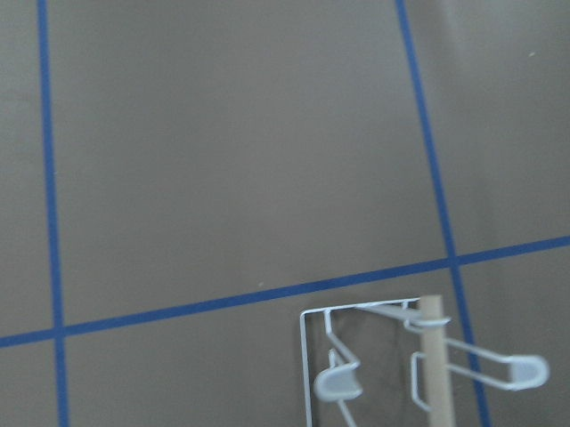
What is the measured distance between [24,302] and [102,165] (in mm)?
157

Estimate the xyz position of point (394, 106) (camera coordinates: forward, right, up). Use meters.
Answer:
(0.459, 0.122, 0.121)

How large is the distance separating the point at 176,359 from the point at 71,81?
1.045ft

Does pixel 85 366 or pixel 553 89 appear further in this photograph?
pixel 553 89

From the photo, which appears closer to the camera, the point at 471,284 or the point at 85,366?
the point at 85,366

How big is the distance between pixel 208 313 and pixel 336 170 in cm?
20.0

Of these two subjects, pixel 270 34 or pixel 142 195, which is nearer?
pixel 142 195

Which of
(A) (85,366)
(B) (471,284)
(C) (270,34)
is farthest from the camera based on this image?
(C) (270,34)

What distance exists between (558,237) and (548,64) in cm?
20.1

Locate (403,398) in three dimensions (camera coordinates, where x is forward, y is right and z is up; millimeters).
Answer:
(410, 118, -182)

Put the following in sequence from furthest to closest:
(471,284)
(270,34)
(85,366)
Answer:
(270,34) > (471,284) > (85,366)

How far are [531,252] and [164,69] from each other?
1.456 feet

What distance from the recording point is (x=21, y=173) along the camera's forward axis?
43.2 centimetres

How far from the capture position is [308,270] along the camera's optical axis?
0.428 metres

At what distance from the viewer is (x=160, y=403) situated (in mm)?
402

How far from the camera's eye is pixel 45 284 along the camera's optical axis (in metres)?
0.416

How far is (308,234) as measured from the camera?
0.434 meters

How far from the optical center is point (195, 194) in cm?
43.6

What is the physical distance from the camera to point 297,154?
0.447 m

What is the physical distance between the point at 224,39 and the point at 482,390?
463mm

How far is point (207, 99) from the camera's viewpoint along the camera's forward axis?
0.453m

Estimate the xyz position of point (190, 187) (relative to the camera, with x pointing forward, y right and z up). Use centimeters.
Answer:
(43.7, -10.0, 3.0)

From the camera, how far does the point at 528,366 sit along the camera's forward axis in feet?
0.895
